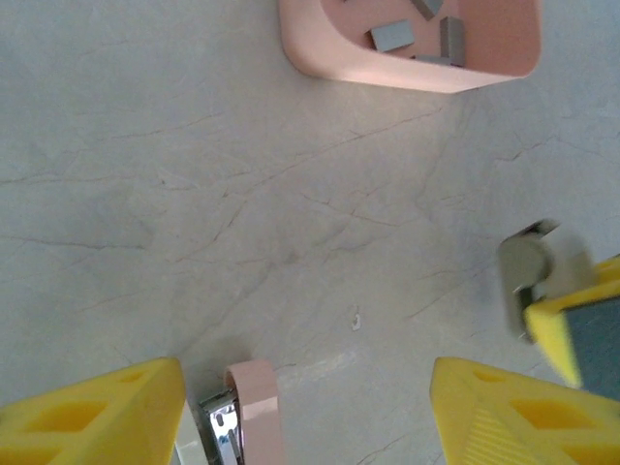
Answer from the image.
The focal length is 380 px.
Q: Give the pixel coordinates of a pale table.
A: x=194, y=195
Q: Point to the salmon-orange tray.
A: x=320, y=48
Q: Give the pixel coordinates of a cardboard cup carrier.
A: Not found
Q: Find the depth of the stapler. Roughly is fine. Don't use digits.
A: One hundred thirty-nine millimetres
Q: The staples near x=391, y=36 — how wide is it in reality? Roughly is fine. Don't use digits.
A: Twelve millimetres
